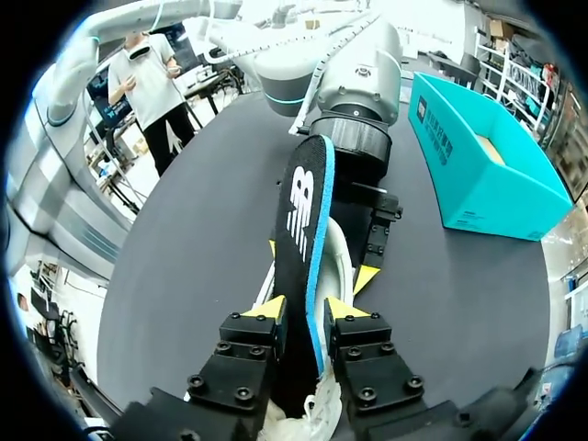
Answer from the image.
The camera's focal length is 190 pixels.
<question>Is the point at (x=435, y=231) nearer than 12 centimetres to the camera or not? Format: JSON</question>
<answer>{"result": false}</answer>
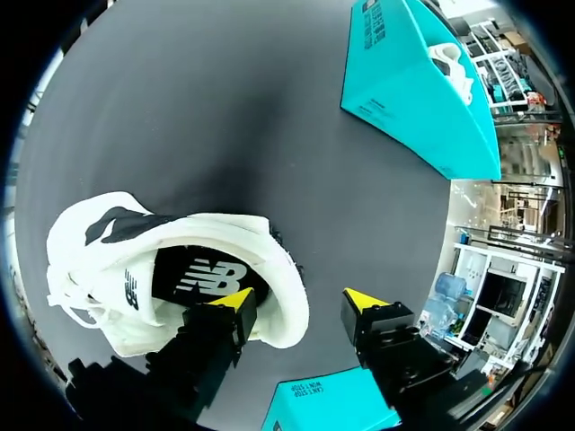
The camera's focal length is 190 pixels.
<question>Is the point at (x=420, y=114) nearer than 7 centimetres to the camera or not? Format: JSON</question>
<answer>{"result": false}</answer>
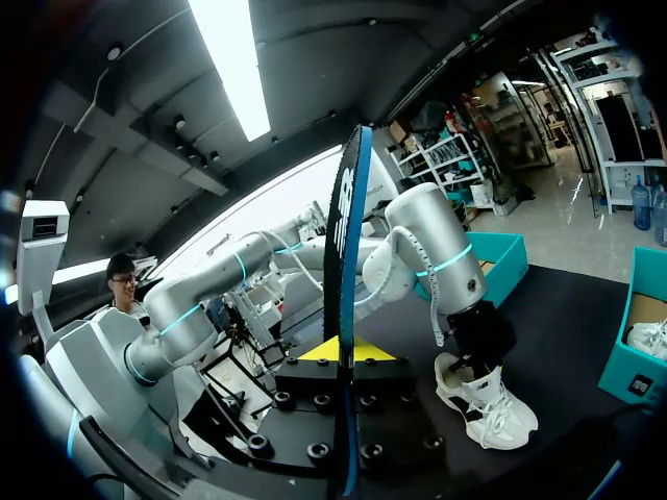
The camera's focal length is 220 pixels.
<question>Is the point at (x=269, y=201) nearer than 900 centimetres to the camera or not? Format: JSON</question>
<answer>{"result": true}</answer>
